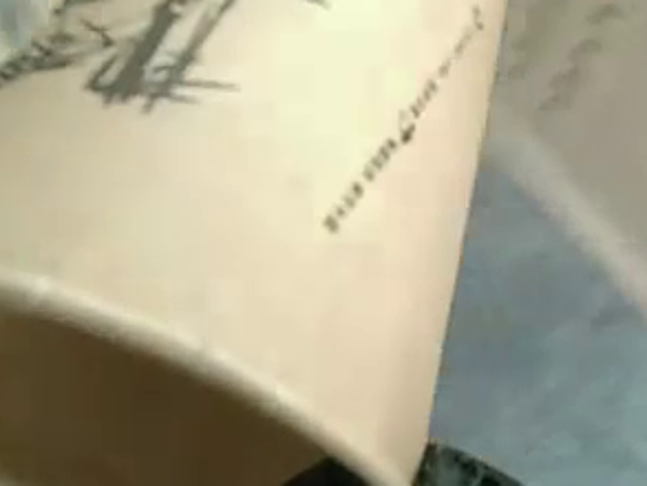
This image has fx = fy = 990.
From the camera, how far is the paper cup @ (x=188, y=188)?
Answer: Maybe 10.4 centimeters.
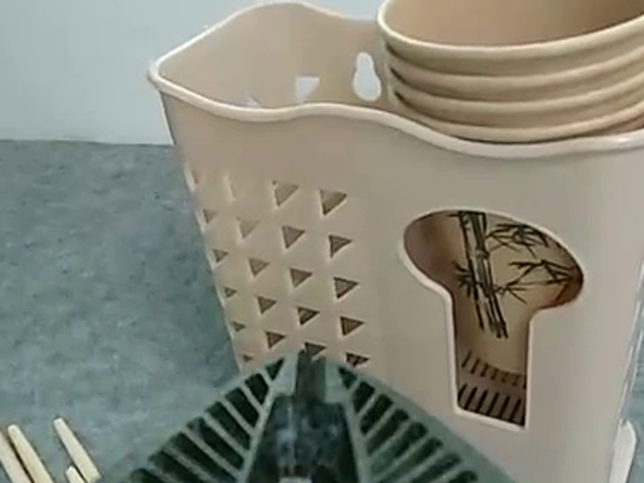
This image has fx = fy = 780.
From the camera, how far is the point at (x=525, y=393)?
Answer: Maybe 23.0 centimeters.
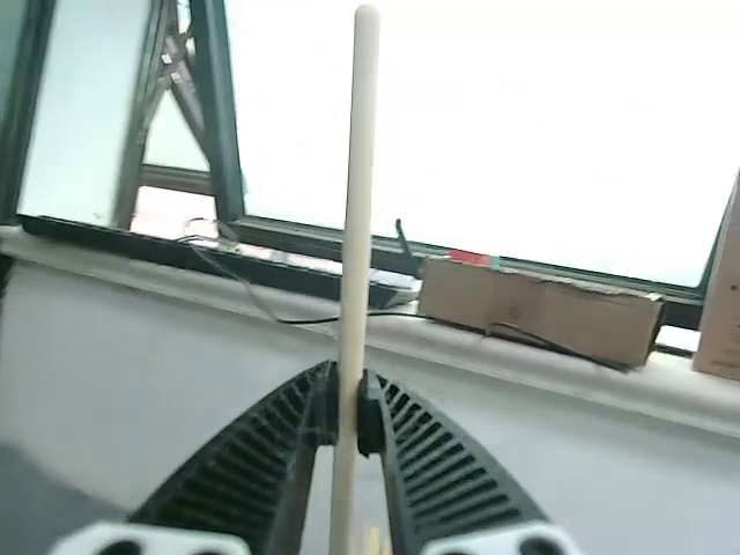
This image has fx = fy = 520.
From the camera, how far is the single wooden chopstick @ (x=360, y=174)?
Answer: Maybe 10.7 centimeters.
